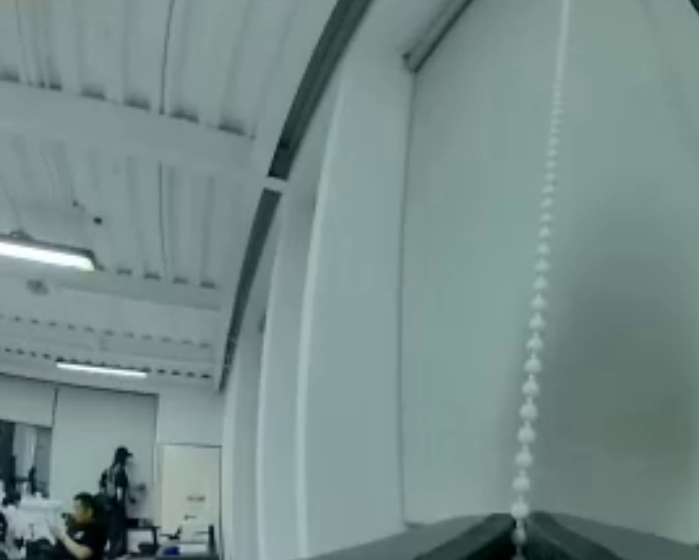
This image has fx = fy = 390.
1. in the picture how much farther away the office at column 186, row 483 is than point column 637, row 256
About 215.8 inches.
2. How far from the camera would you say point column 692, row 58 is?
About 13.1 inches.
3. Could you tell me how far apart point column 692, row 58 and the office at column 186, row 483 really are?
About 277.2 inches.
4. How much more remote from the camera is point column 405, row 433 than the white roller blind at column 661, row 287?
About 18.0 inches.
5. closest to cam between point column 353, row 282 and point column 243, row 108?
Point column 353, row 282.
6. I want to know how far point column 238, row 444 is from the camera.
About 128.2 inches.
7. Let me check the distance from point column 353, row 282 to the white roller blind at column 661, row 287.
About 26.1 inches.
